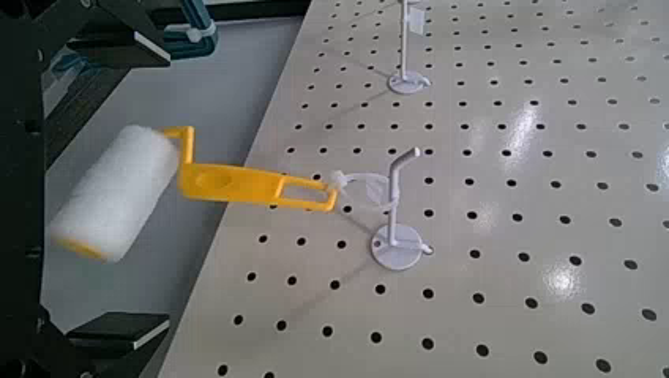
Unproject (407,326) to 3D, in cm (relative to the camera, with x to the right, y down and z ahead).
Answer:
(4.2, 7.9, 19.8)

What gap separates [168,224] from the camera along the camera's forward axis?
11.90 inches

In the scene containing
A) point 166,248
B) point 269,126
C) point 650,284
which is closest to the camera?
point 650,284

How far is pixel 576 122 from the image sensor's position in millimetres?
268

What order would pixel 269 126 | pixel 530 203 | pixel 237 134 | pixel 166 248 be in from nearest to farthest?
pixel 530 203, pixel 166 248, pixel 269 126, pixel 237 134

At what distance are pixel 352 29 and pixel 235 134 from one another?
0.19 m

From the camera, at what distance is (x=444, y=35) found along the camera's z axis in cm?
36.5

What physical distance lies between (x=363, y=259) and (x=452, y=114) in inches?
6.05

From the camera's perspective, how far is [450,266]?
0.21 meters

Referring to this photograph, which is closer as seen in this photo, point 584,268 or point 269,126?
point 584,268

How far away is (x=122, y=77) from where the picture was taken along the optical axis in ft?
1.54

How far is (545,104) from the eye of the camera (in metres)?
0.28

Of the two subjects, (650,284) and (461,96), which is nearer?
(650,284)

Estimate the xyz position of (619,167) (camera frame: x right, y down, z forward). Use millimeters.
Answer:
(199, -17, 238)

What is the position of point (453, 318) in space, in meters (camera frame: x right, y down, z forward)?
(0.068, 0.074, 0.197)

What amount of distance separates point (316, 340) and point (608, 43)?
37.1cm

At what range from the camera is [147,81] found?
1.500 ft

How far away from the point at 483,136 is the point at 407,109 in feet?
0.23

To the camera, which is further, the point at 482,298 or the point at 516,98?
the point at 516,98

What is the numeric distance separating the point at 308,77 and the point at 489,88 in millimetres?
177

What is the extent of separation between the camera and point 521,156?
256 millimetres

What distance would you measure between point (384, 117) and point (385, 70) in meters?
0.07

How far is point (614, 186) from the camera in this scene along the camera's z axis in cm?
23.0
